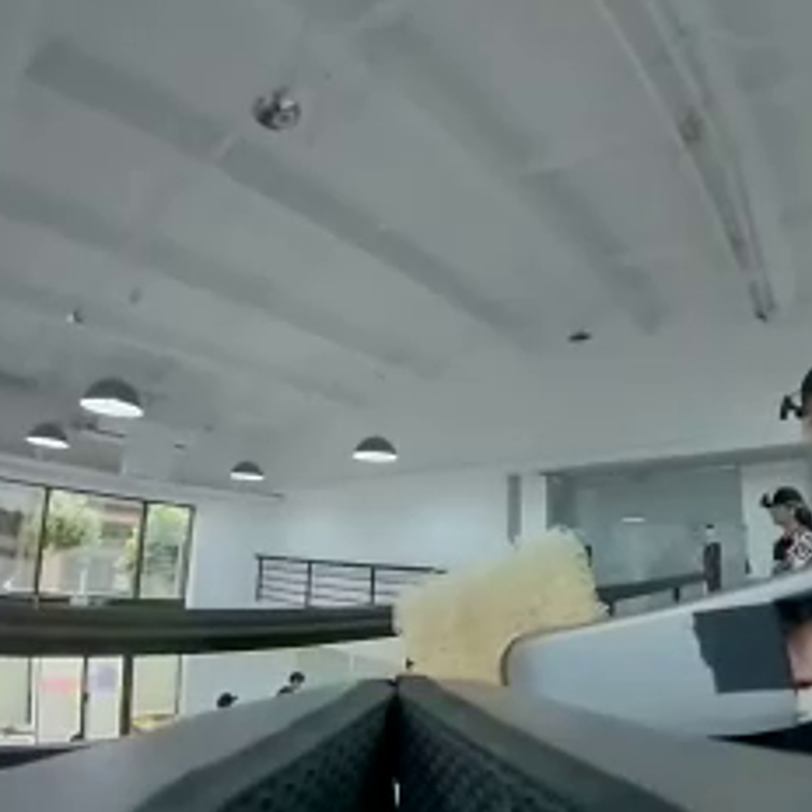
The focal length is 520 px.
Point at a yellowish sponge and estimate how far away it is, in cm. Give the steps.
Position in the image: (502, 600)
Edge pixels: (405, 654), (592, 577)
Size in the image = sqrt((592 - 405)^2 + (654 - 577)^2) = 202 px
Physical size ≈ 6.8 cm
Distance = focal length * physical size / size in the image = 520 * 6.8 / 202 = 17.5 cm
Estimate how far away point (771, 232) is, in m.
3.325
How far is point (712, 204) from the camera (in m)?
3.010
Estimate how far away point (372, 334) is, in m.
5.628
